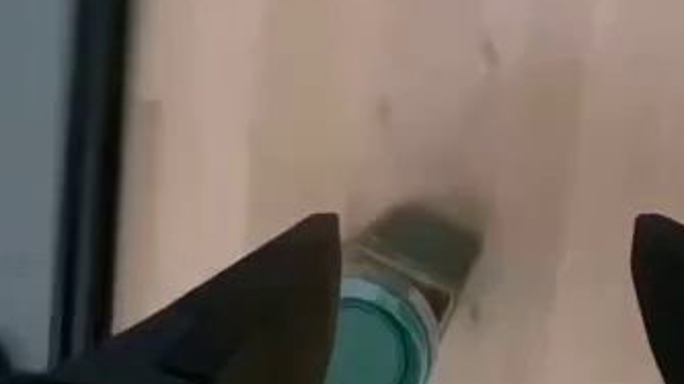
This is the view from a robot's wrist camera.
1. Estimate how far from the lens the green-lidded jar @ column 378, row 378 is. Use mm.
The z-distance from the camera to the green-lidded jar @ column 378, row 378 is 191 mm.
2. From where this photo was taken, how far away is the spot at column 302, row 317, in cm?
Along the camera's viewing axis, the spot at column 302, row 317 is 8.6 cm out.
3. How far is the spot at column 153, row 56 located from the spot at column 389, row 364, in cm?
Taking depth into account, the spot at column 153, row 56 and the spot at column 389, row 364 are 19.6 cm apart.
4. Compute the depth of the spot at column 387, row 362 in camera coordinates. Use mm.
Relative to the camera, the spot at column 387, row 362 sits at a depth of 190 mm.
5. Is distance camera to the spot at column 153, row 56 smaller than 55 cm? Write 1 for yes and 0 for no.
1
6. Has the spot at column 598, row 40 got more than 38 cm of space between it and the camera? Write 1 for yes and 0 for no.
0
